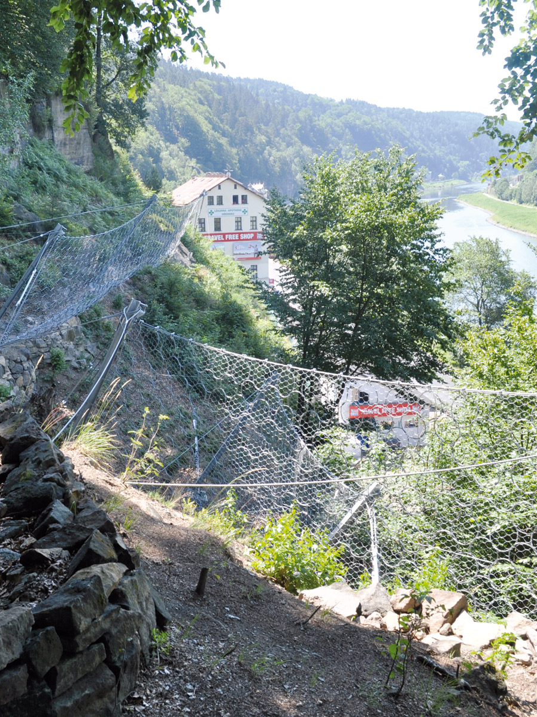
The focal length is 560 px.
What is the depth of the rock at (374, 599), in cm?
305.3
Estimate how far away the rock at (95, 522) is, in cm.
208.0
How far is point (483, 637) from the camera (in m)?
2.715
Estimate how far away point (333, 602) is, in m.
3.029
